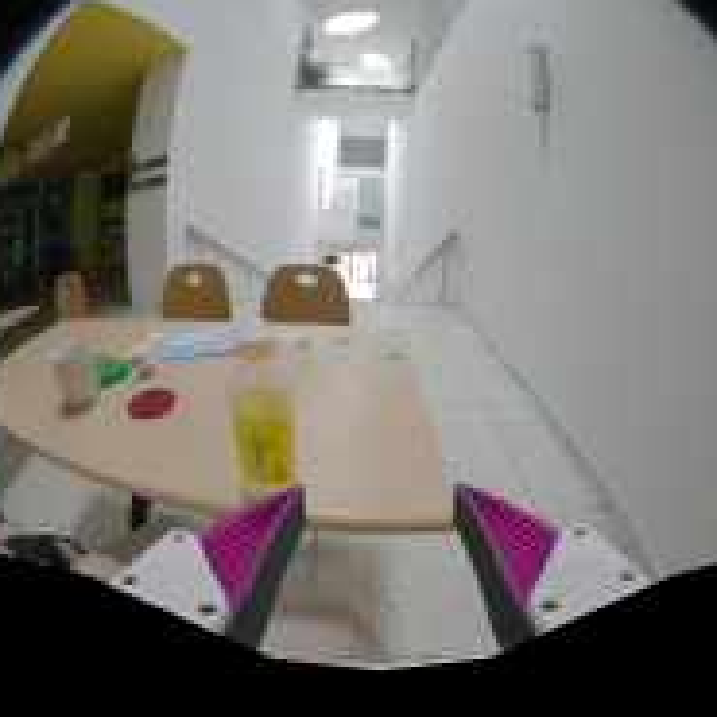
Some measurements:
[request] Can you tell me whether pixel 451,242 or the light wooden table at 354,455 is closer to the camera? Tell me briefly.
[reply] The light wooden table at 354,455, it seems.
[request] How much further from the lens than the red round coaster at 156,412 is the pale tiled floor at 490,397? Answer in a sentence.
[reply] It's 5.1 feet farther away.
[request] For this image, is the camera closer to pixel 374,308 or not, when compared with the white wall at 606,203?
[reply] no
